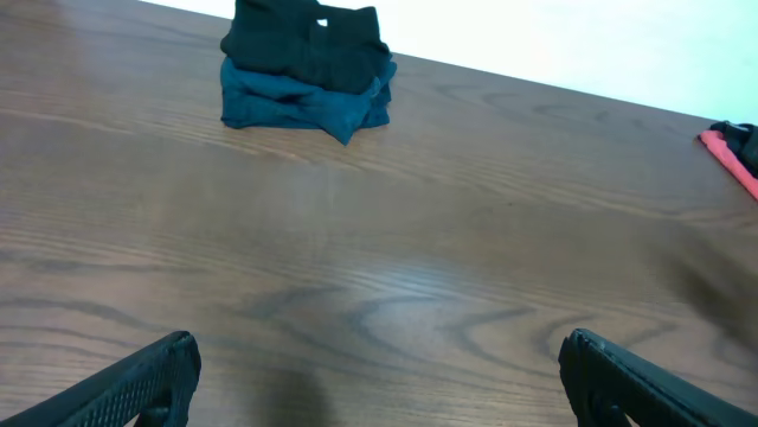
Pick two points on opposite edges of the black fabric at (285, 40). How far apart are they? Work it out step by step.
True span ≈ 22.3 cm
Opposite edges: (229, 34), (389, 53)
Apparent span = sqrt((389 - 229)^2 + (53 - 34)^2) = 161 px
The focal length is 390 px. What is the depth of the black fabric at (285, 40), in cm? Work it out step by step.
Distance from the camera = focal length * true span / apparent span = 390 * 22.3 / 161 = 54.0 cm
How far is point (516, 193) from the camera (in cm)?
56.7
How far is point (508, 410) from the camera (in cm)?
36.9
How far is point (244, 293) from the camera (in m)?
0.39
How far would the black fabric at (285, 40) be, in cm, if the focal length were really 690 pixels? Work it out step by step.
Distance from the camera = focal length * true span / apparent span = 690 * 22.3 / 161 = 95.6 cm
